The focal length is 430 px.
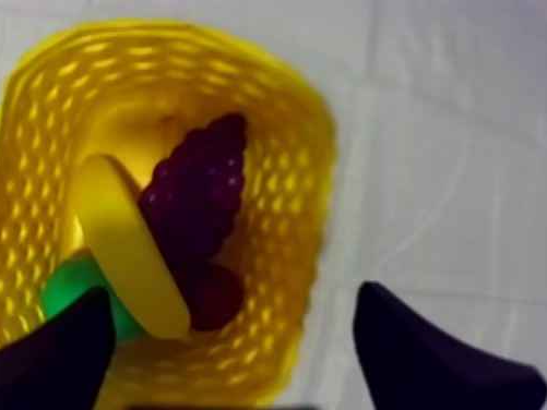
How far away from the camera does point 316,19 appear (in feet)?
1.044

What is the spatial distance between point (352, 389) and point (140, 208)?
0.768ft

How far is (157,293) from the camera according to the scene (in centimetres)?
23.1

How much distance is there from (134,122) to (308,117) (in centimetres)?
12.6

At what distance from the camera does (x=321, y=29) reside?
32.0 cm

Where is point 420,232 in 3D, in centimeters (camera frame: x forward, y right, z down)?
(35.0, 12.7, 2.4)

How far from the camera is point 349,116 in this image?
329mm

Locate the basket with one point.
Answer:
(309,142)

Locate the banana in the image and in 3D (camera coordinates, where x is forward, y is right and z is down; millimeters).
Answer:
[130, 256], at (229, -80, 29)

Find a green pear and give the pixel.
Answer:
(69, 290)

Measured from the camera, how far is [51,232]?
0.253m

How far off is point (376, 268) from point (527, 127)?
0.230m

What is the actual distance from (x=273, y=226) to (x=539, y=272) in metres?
0.324

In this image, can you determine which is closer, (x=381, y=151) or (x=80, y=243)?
(x=80, y=243)

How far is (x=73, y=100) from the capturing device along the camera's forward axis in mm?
236

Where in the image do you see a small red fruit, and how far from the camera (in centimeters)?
(216,301), 26.7 centimeters

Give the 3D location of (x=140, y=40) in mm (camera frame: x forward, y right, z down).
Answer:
(203, -69, -86)

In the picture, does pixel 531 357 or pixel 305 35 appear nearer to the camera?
pixel 305 35

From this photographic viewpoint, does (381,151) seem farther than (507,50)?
No

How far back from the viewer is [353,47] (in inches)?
12.87

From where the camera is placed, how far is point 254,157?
0.966 ft
